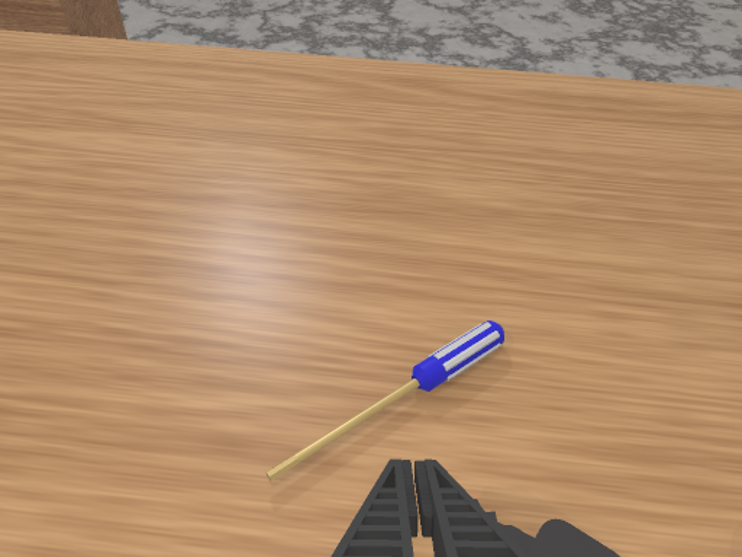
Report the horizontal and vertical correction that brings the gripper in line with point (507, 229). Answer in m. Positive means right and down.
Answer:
0.054, -0.046
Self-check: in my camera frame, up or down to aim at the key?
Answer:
down
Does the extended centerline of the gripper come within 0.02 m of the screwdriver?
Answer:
Yes
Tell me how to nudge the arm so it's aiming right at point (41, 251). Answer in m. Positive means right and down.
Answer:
-0.155, -0.038
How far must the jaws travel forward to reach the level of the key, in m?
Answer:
0.025
